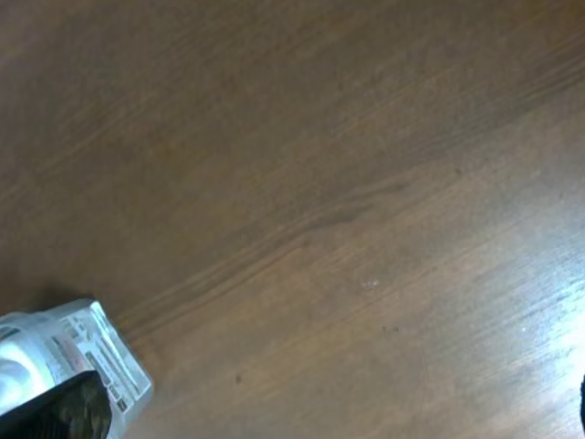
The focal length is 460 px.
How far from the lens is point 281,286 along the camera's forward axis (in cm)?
40.4

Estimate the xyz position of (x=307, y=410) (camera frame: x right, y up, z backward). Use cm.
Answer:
(1.5, -17.5, -41.2)

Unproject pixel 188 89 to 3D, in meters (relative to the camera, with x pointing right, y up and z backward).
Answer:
(-0.088, 0.111, -0.398)

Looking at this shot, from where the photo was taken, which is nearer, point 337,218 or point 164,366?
point 337,218

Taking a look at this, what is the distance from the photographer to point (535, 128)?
35.8cm

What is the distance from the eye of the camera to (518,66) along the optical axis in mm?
356

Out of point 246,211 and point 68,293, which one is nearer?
point 246,211

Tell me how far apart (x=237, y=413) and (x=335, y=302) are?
141 mm

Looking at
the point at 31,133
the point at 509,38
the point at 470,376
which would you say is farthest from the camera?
the point at 31,133

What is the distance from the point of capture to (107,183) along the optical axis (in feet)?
1.37

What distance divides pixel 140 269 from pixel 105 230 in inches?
1.86

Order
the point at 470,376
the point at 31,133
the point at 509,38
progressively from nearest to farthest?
the point at 509,38
the point at 470,376
the point at 31,133

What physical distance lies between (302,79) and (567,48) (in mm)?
215

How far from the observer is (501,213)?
1.211 ft

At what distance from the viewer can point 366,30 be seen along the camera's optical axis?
0.37 m

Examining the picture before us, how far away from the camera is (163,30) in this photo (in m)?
0.40

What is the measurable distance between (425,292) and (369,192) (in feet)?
0.33

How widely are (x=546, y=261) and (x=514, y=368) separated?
98 millimetres

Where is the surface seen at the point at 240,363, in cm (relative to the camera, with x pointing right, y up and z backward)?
(-4.7, -13.2, -41.7)

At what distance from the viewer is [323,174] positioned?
0.39 m

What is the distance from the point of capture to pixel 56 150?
422mm

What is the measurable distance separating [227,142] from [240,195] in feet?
0.15

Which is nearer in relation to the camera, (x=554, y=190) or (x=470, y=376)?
(x=554, y=190)
